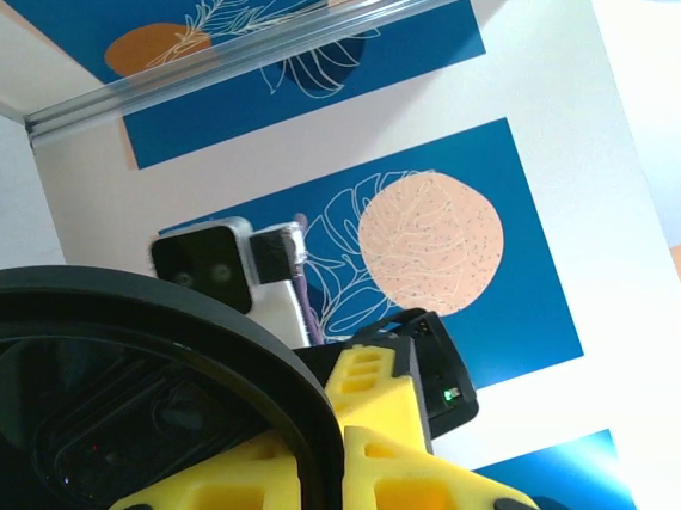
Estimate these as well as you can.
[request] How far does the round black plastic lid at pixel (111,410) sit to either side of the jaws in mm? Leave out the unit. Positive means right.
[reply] -38
